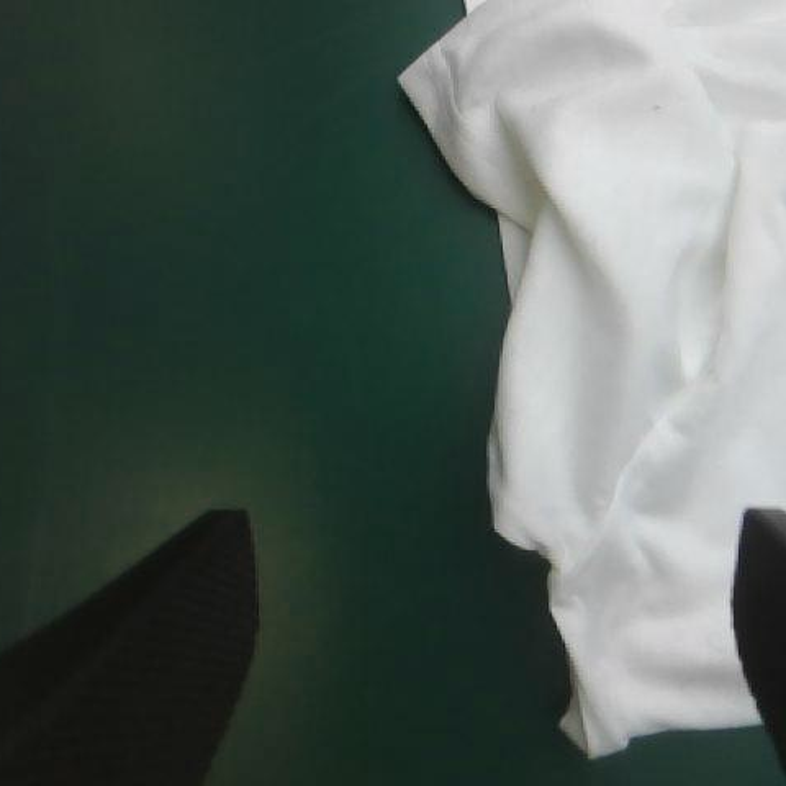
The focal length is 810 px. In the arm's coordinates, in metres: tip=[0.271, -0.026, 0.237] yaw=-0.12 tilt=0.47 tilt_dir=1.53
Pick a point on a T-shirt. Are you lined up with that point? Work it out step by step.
T-shirt: pixel (758, 195)
Going straight down, the gripper lands at: (517, 500)
Offset right in the picture ≈ 0.087 m
Offset up in the picture ≈ 0.100 m
Picture right, in the arm's axes = (cos(yaw), sin(yaw)) = (cos(-0.12), sin(-0.12)) = (0.993, -0.120)
Picture up, in the arm's axes = (-sin(yaw), cos(yaw)) = (0.120, 0.993)
Move = offset right × picture right + offset up × picture up = 0.087 × (0.993, -0.120) + 0.100 × (0.120, 0.993) = (0.098, 0.089) m
Target = tip + move = (0.271, -0.026) + (0.098, 0.089) = (0.369, 0.063) m
Length of the move = √(0.098² + 0.089²) = 0.132 m
Lined up (within 0.02 m)? 0.132 ≥ 0.02, so no
